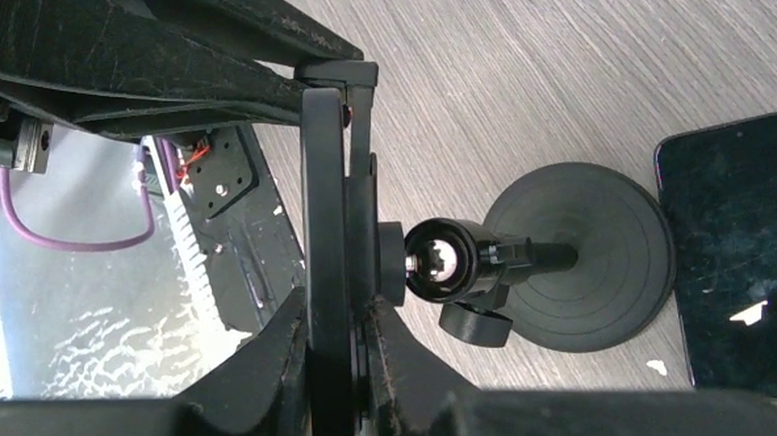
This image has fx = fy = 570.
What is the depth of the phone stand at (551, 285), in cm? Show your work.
True size ≈ 11.0 cm
Edge pixels: (507, 189), (582, 351)
Size in the image = sqrt((582 - 507)^2 + (351 - 189)^2) = 179 px
Distance = focal length * true size / size in the image = 570 * 11.0 / 179 = 35.0 cm
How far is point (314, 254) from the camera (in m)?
0.10
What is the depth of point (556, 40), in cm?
37.6
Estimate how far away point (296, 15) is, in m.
0.15
